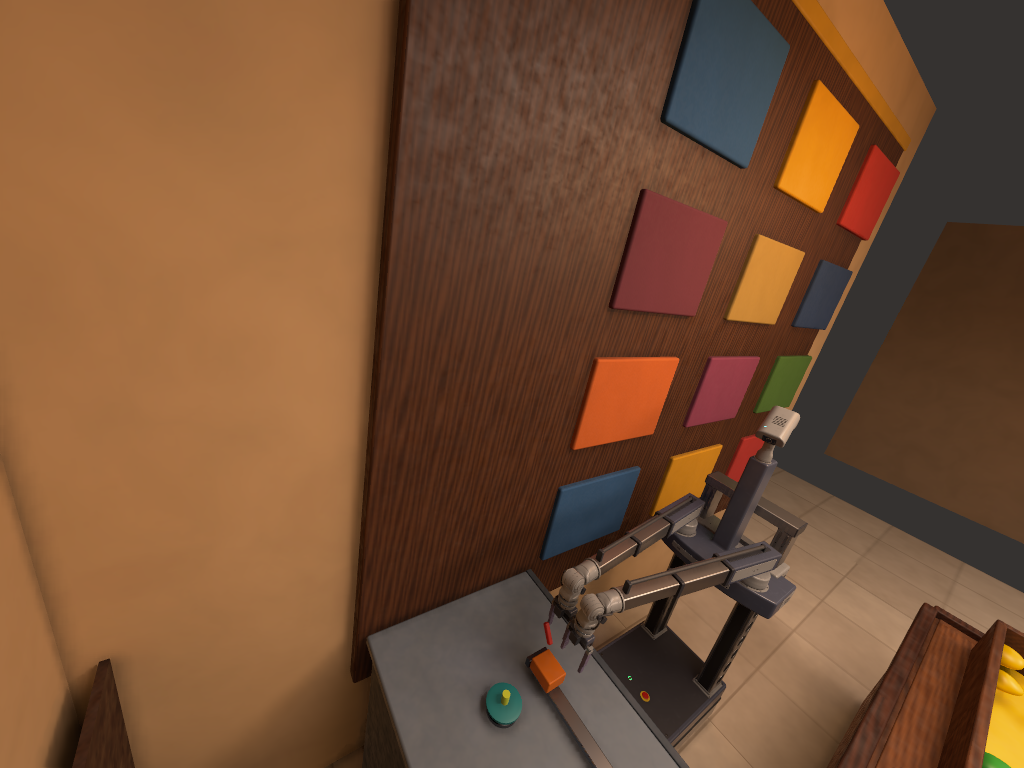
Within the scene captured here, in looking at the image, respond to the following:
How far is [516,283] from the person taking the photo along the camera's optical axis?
1215 millimetres

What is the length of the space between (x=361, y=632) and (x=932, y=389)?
7.57 meters

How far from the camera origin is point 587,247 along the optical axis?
1318 millimetres

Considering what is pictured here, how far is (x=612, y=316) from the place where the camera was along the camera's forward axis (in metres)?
1.52

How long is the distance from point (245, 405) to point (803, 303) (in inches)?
116.31

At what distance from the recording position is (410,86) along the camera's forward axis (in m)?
0.86

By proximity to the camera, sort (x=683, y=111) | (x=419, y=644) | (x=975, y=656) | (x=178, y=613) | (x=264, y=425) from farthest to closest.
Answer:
(x=975, y=656) > (x=419, y=644) > (x=683, y=111) > (x=178, y=613) > (x=264, y=425)

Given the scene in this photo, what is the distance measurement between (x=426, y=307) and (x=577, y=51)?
789mm

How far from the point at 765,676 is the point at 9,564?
3.47 metres

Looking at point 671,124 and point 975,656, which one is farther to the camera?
point 975,656

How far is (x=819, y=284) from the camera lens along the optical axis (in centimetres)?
245.0

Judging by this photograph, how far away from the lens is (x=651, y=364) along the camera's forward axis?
175.6 centimetres

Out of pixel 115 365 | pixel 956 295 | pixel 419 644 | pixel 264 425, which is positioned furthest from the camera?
pixel 956 295

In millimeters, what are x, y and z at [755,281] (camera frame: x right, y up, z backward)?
(1240, 522, -1988)

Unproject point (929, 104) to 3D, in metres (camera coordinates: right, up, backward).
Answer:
(2.678, 1.793, -2.503)

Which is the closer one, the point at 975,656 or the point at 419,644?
the point at 419,644

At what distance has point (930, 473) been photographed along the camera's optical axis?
546.3 centimetres

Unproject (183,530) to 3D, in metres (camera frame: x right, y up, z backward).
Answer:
(-0.842, -0.376, -1.001)

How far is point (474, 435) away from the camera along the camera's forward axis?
1.36 meters

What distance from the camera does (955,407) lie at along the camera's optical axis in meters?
5.25

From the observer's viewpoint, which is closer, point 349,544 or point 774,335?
point 349,544

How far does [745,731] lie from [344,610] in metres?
2.32

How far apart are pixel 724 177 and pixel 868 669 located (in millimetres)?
3412
